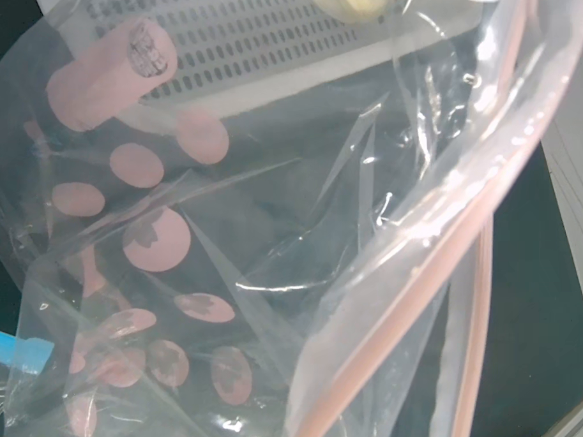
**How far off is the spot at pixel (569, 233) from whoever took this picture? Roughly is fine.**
0.66 metres.

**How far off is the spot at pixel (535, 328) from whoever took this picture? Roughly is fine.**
0.53 metres.

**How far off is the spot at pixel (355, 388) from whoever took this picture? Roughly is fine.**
0.11 metres.

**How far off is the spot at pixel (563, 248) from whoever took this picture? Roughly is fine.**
0.58 metres.

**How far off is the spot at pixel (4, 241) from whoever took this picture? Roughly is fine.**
0.27 metres.

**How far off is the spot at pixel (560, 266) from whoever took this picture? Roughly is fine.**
0.57 metres.

